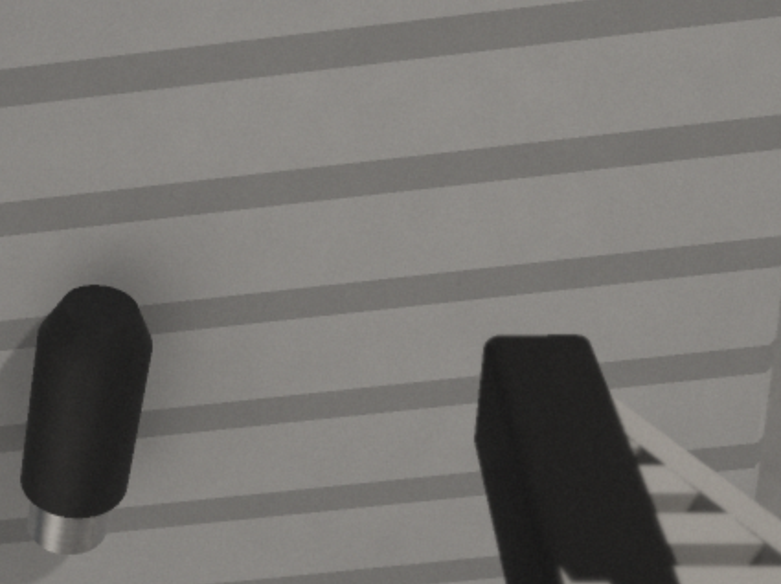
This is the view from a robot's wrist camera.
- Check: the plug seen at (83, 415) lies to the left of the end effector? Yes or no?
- Yes.
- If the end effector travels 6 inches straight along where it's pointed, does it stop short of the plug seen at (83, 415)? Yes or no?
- No.
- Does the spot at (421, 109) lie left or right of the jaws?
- Right.
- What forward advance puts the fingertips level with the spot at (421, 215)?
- 3.4 inches.
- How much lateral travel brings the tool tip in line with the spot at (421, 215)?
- Right 1.4 inches.
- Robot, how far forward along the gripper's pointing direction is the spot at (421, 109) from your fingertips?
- 3.4 inches.
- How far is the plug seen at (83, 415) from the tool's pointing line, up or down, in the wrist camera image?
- Down 2.2 inches.
